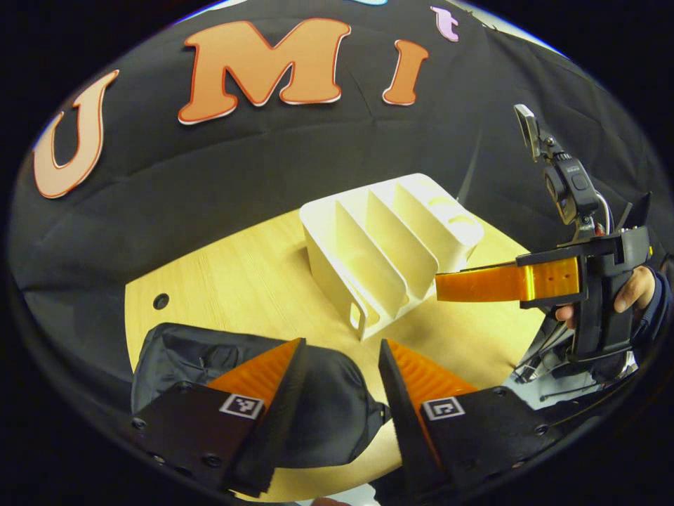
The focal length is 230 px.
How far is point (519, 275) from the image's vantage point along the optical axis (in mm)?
160

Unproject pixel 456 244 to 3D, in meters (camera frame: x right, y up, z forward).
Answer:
(0.234, 0.021, 0.397)

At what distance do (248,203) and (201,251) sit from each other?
21.4 centimetres

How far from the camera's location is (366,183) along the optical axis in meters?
0.759

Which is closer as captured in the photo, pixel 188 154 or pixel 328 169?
pixel 188 154

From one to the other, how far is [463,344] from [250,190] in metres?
0.648

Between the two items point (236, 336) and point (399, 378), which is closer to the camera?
point (399, 378)

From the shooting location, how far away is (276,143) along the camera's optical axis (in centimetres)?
46.7

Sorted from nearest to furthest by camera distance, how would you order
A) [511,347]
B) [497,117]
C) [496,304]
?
1. [511,347]
2. [496,304]
3. [497,117]

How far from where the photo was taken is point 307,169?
0.584 meters

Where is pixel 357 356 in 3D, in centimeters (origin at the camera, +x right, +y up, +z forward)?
(3.7, -21.4, 36.7)

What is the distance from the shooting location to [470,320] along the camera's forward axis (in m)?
0.408

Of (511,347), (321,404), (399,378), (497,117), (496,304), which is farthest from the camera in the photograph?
(497,117)

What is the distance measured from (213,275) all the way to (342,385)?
1.398 ft

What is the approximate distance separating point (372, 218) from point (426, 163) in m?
0.512

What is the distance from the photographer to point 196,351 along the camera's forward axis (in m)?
0.321

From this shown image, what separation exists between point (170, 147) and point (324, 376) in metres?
0.578

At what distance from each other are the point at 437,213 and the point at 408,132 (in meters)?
0.433

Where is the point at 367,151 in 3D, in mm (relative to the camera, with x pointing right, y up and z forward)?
(95, 365, 639)

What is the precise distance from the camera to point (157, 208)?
406mm

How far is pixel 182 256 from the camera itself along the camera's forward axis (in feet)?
1.819

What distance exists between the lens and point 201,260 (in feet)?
1.791

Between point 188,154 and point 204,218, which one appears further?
point 204,218
